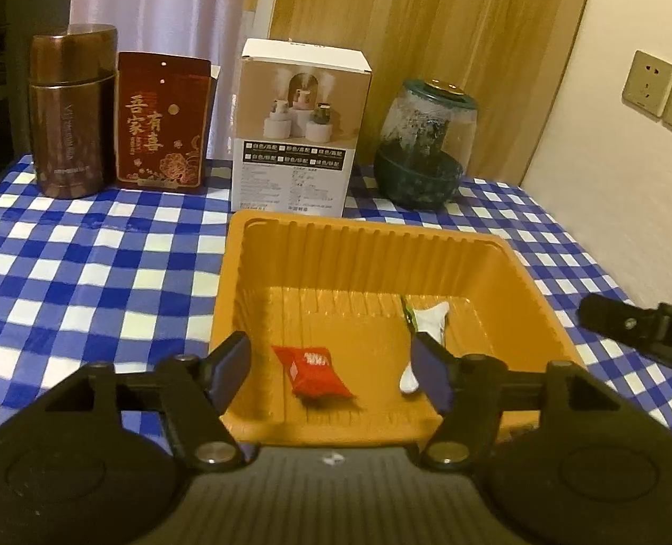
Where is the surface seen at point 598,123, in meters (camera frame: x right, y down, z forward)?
(0.435, -0.236, 0.513)

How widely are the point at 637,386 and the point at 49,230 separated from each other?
0.672 m

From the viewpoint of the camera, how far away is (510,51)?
1.701ft

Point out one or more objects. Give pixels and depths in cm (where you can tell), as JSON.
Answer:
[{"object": "white-and-green snack packet", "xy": [425, 320], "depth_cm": 34.1}, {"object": "orange plastic tray", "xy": [374, 245], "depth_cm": 36.4}, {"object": "white carton", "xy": [301, 130], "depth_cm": 39.6}, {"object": "brown canister", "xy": [69, 139], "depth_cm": 34.9}, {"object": "glass jar", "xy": [425, 146]}, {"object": "red snack packet", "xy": [313, 371], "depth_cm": 26.9}]

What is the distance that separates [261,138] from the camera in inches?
15.58

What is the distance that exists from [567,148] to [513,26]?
234 millimetres

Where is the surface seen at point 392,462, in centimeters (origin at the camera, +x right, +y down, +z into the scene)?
(0.9, 3.2, 6.1)

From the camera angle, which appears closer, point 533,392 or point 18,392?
point 533,392

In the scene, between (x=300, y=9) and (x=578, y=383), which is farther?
(x=300, y=9)

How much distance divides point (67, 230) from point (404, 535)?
16.92 inches

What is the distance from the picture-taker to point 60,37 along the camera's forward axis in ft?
0.928

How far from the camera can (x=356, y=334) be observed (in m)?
0.344

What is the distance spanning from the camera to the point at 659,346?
4.70 inches

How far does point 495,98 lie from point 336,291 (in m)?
0.446

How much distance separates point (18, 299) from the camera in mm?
267

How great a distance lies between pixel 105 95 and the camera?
358mm

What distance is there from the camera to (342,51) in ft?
1.314

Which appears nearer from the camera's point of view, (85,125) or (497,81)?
(85,125)
